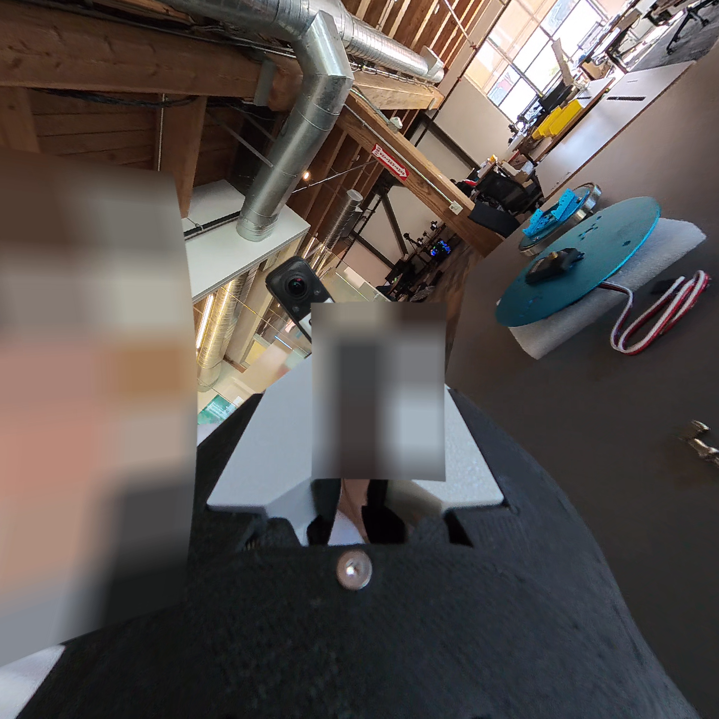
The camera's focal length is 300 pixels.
Tell me how far into the scene the surface at (489, 327) sits, measured from the camera. 351 millimetres
depth of the surface at (703, 243) 179 millimetres
What's the camera depth reading for the surface at (576, 339)? 215 millimetres
